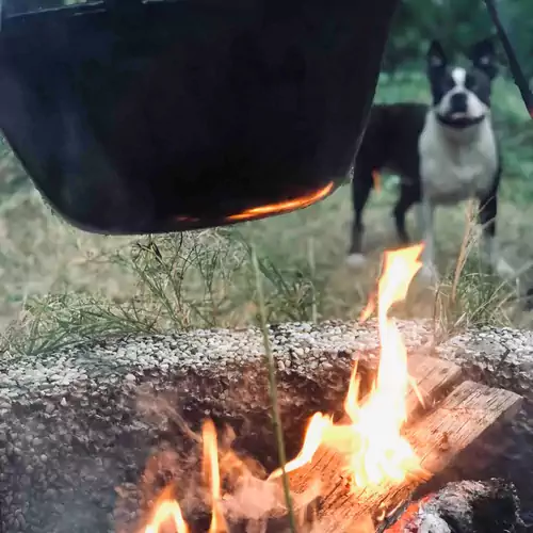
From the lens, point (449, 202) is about 2.53 m away.
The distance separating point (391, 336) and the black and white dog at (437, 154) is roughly 0.44 m.
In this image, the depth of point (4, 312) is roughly 2.50 m.
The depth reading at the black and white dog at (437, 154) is 2.51 m.
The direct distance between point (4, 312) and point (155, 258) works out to 0.36 m.
